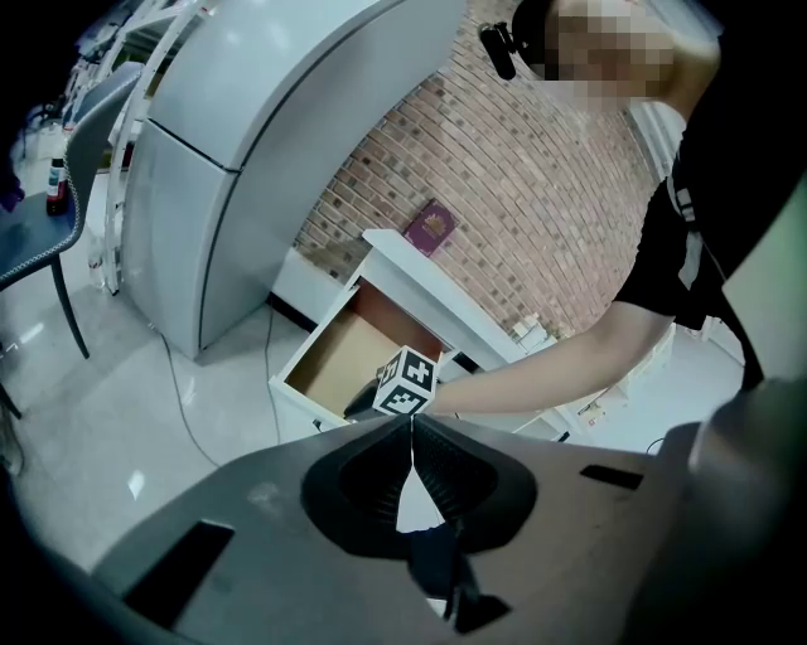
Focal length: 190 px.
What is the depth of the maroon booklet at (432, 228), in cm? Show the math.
Real size ≈ 15.5 cm
Edges: (417, 216), (444, 239)
Size in pixels = √((444 − 417)² + (239 − 216)²) = 35 px
Distance = focal length × real size ÷ size in pixels = 190 × 15.5 ÷ 35 = 84.1 cm
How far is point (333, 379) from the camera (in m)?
0.403
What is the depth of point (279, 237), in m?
0.621
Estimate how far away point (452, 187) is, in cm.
73.4
